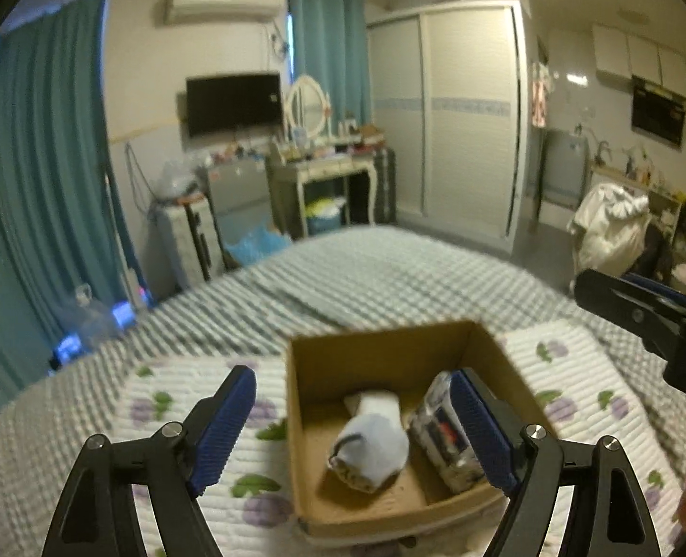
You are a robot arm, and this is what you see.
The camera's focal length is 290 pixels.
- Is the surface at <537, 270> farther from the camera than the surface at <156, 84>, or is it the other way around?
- the surface at <537, 270>
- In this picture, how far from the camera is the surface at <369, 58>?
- approximately 2.21 metres
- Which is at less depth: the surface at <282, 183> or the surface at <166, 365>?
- the surface at <166, 365>
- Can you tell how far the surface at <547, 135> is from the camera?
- approximately 2.26 metres
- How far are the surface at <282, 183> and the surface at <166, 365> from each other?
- approximately 1.81 metres
